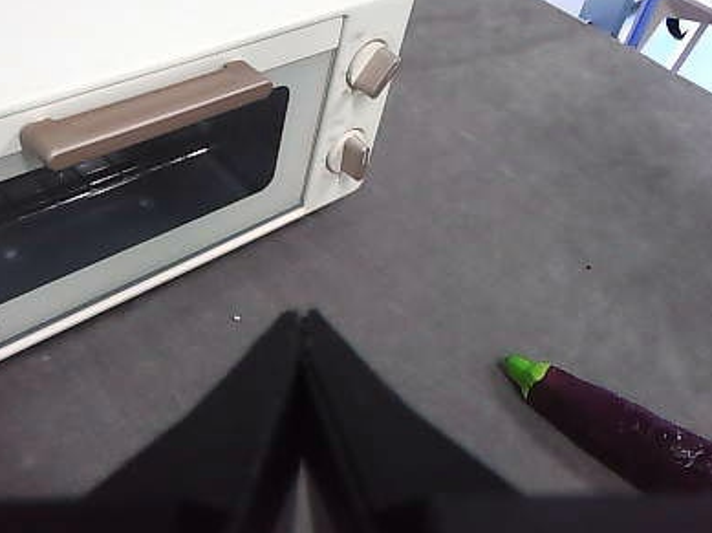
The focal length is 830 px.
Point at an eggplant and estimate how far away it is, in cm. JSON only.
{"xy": [648, 449], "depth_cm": 49.9}
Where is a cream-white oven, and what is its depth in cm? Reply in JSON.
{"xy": [19, 110], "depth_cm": 38.5}
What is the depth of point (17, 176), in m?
0.410
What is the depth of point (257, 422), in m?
0.093
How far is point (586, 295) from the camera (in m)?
0.640
